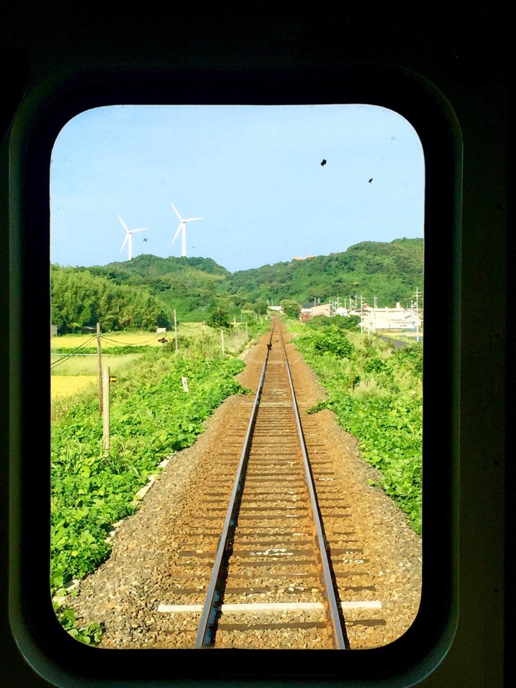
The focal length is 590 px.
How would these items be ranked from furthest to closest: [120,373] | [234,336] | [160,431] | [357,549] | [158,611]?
1. [234,336]
2. [120,373]
3. [160,431]
4. [357,549]
5. [158,611]

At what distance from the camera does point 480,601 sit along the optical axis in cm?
157

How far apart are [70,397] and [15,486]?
23.9 ft

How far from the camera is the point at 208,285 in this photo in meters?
7.05

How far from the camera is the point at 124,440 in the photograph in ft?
24.0

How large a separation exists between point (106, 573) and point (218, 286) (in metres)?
3.46

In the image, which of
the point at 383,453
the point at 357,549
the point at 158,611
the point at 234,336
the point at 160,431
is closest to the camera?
the point at 158,611

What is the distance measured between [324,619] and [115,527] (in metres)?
2.21

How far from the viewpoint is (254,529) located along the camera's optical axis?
4324 millimetres

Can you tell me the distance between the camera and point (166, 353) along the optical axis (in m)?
14.5

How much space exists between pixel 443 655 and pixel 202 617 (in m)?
1.62

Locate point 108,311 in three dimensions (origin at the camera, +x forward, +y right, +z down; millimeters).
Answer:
(6859, -1732, -378)

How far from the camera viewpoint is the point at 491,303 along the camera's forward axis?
5.16 ft

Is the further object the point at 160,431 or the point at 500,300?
the point at 160,431

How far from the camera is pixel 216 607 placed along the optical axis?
10.3 ft

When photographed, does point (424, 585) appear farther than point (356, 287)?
No

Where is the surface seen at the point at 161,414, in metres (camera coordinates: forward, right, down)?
(9.15, -1.49, 1.10)

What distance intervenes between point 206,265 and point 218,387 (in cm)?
765

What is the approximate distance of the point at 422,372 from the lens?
170cm

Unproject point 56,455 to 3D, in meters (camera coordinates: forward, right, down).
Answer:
(6.14, -2.10, 1.16)

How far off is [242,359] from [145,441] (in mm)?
12397

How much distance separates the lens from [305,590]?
3.37 metres
